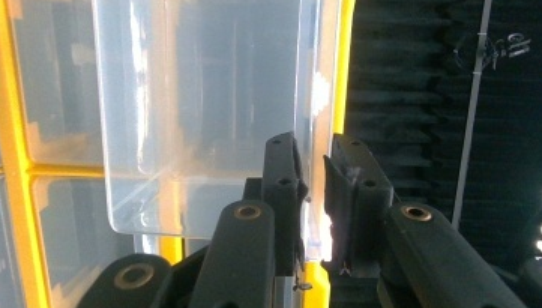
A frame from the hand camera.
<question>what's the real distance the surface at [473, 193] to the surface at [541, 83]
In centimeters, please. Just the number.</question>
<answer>82</answer>
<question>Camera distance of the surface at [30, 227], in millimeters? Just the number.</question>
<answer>217</answer>
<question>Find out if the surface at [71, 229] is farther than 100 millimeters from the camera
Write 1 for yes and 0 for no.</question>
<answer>1</answer>
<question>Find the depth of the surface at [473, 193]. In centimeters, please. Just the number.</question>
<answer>221</answer>
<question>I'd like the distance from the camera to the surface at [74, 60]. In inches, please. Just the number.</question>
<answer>8</answer>
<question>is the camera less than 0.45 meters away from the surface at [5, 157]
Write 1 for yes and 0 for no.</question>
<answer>1</answer>
